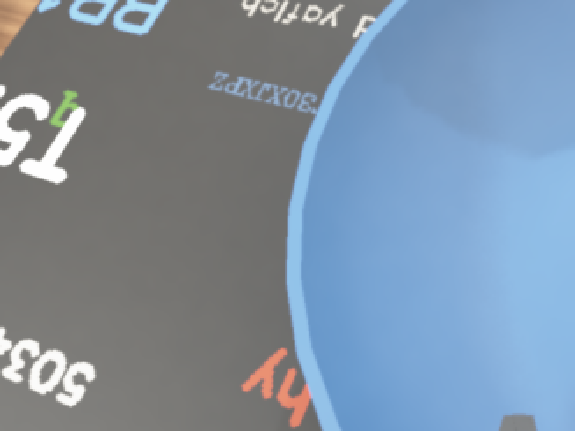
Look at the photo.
**Question:** Depth of the surface at (556,299) from the viewer?
**Answer:** about 0.170 metres

**Question:** Which has the larger distance to the camera, the surface at (234,0) or the surface at (240,412)?
**Answer:** the surface at (234,0)

**Question:** If I'm looking through this camera, how far away is the surface at (570,345)?
**Answer:** about 0.164 metres

**Question:** What distance separates the surface at (16,357) from the camera?
**Answer:** about 0.209 metres

